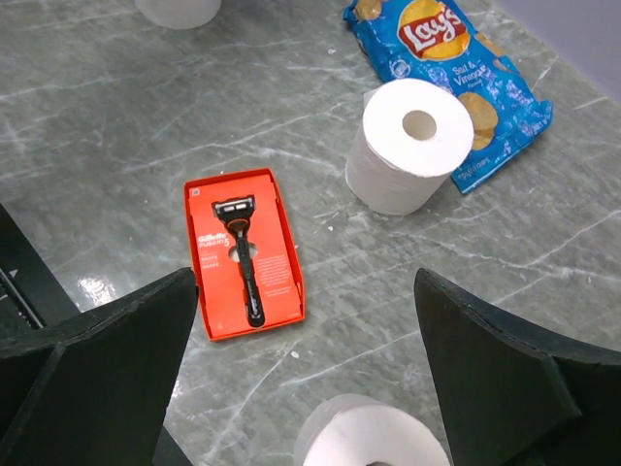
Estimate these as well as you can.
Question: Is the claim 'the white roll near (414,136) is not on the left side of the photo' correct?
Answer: yes

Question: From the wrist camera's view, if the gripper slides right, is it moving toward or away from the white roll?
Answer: toward

